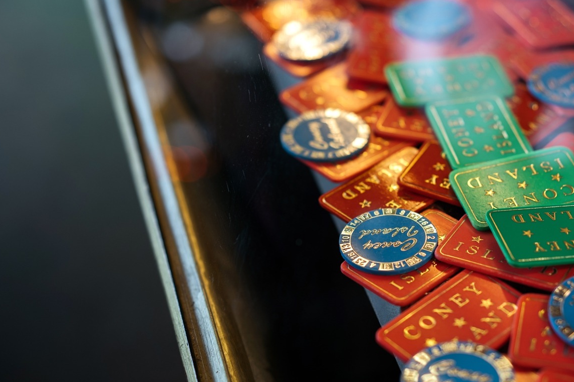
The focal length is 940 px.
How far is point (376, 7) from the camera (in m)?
0.464
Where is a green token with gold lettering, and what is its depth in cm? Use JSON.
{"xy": [563, 235], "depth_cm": 31.6}
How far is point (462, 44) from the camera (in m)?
0.429
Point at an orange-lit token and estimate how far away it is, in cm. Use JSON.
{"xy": [453, 316], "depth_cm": 29.8}
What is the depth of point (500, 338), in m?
0.291
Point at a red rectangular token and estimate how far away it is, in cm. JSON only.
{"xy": [493, 259], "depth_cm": 31.4}
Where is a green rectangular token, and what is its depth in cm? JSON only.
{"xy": [522, 183], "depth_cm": 34.1}
